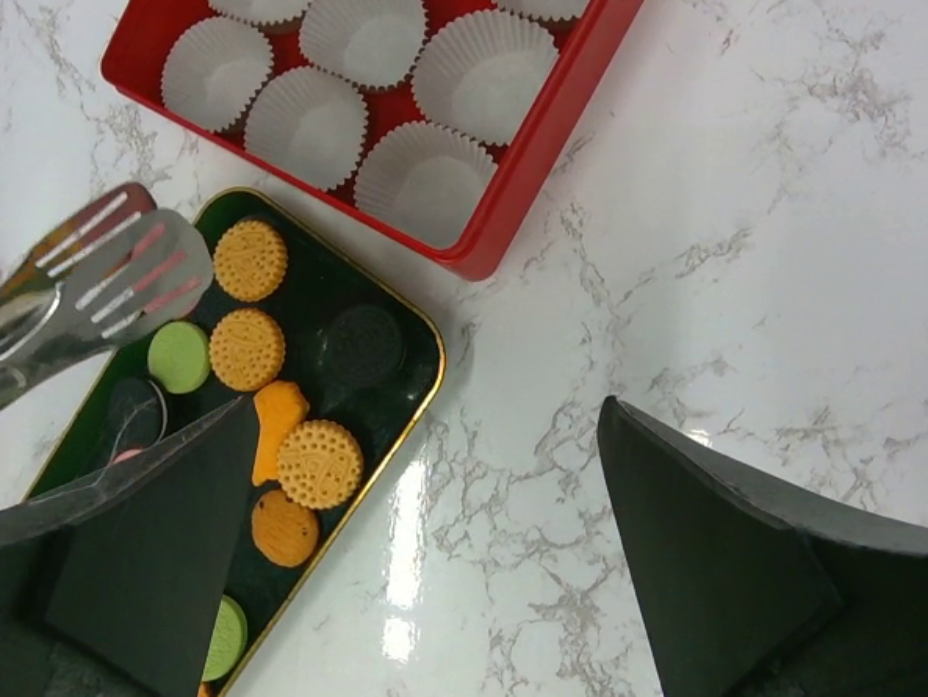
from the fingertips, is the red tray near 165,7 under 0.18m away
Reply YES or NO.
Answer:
NO
